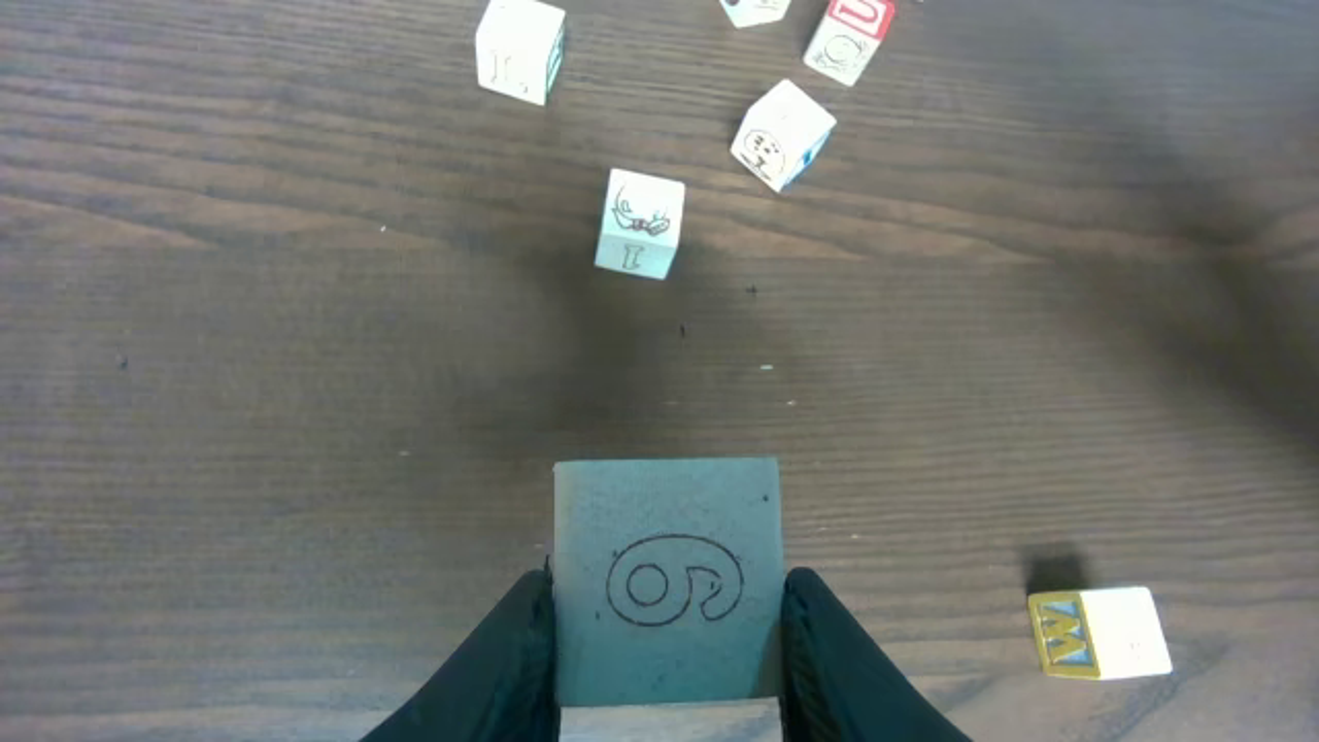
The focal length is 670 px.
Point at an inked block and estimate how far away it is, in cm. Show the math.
Position in the image: (644, 196)
Edge pixels: (631, 272), (651, 175)
Size in the image = sqrt((651 - 631)**2 + (272 - 175)**2) = 99 px
Real size ~ 3.9 cm
Distance = focal length * real size / size in the image = 670 * 3.9 / 99 = 26.4 cm
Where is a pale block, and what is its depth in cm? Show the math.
Position in the image: (1101, 642)
Edge pixels: (1097, 589), (1103, 680)
Size in the image = sqrt((1103 - 1097)**2 + (680 - 589)**2) = 91 px
Real size ~ 3.1 cm
Distance = focal length * real size / size in the image = 670 * 3.1 / 91 = 22.8 cm
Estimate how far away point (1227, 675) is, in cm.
27.6
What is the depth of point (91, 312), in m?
0.232
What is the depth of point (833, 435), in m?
0.276
